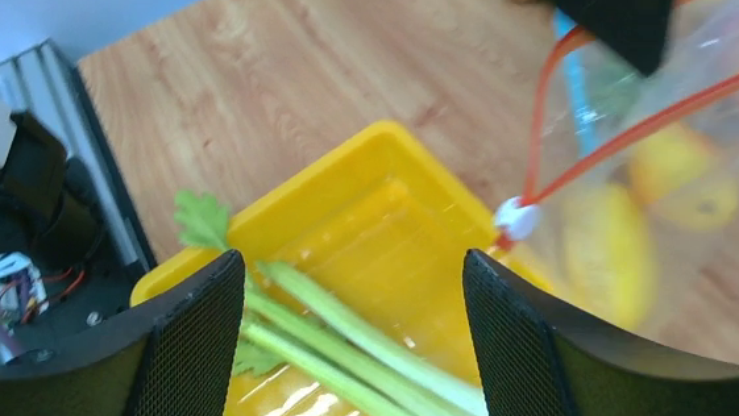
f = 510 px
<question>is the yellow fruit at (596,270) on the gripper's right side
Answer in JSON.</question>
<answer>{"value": true}</answer>
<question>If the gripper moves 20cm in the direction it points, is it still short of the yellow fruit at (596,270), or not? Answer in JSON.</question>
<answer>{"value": false}</answer>
